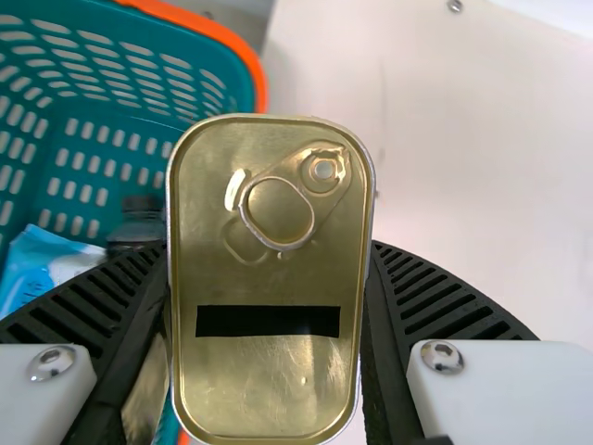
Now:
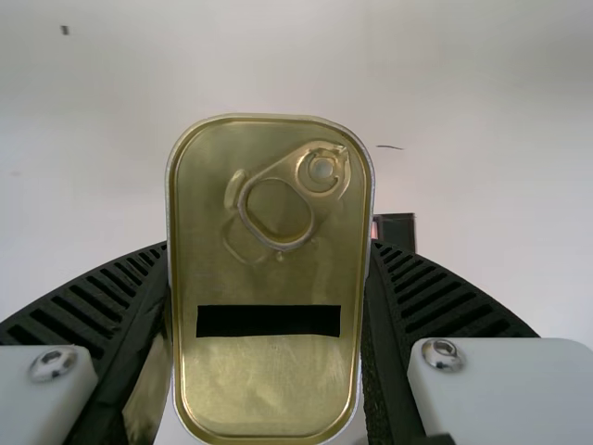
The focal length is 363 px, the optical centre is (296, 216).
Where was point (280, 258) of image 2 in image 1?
moved
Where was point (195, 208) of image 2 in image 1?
moved
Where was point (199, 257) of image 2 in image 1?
moved
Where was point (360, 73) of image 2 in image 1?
[572, 283]
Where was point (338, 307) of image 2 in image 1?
moved
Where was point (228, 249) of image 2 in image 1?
moved
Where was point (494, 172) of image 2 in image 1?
out of view
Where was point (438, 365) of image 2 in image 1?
on the gripper
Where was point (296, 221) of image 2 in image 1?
moved
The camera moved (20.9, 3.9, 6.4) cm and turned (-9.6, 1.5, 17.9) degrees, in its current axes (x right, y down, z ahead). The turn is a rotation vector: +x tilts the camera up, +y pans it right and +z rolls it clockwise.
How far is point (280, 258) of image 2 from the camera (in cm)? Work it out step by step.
Same point in image 1: it moved, so can't triangulate
Estimated depth ≈ 10.2 cm
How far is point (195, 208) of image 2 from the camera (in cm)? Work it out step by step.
Same point in image 1: it moved, so can't triangulate
Estimated depth ≈ 9.9 cm
